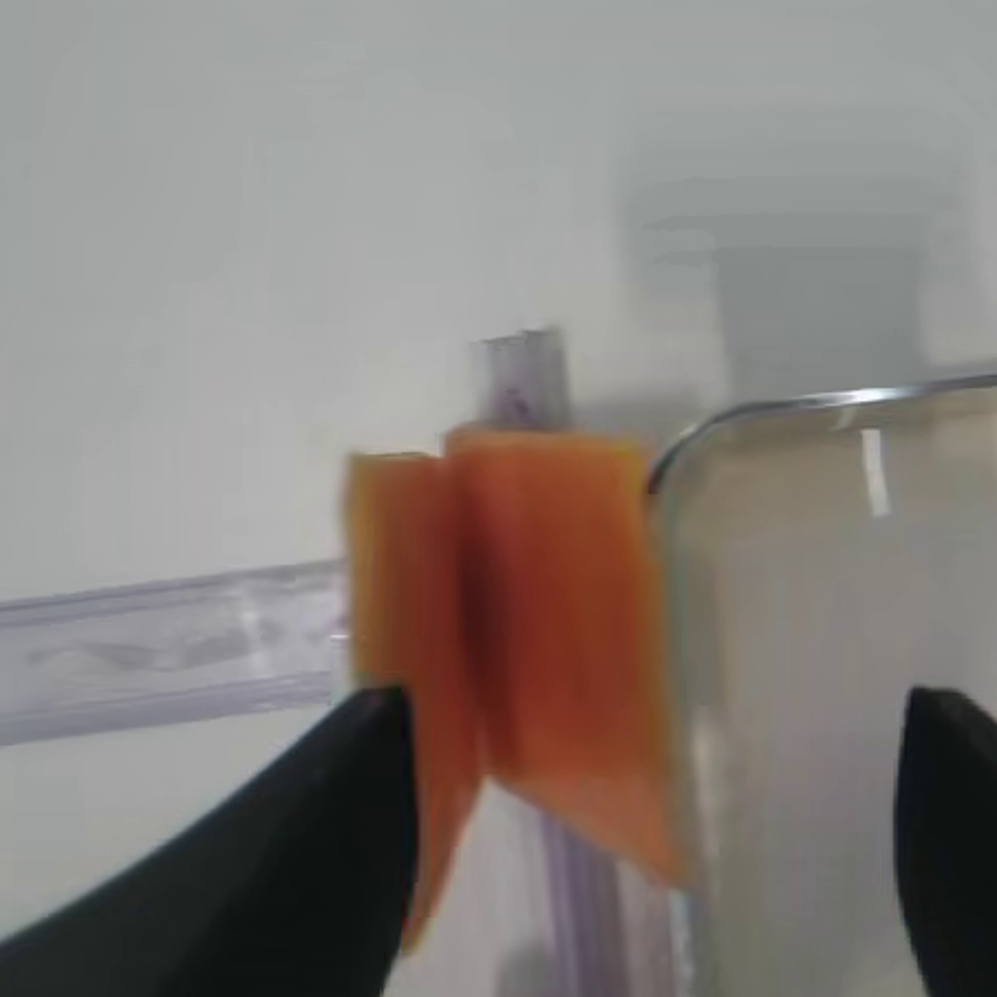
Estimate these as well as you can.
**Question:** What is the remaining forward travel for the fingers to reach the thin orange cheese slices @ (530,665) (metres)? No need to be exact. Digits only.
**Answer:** 0.09

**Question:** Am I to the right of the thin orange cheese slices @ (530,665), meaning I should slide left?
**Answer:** yes

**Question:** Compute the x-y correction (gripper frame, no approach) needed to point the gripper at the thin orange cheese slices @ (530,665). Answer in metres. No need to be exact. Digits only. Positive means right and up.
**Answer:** (-0.02, -0.05)

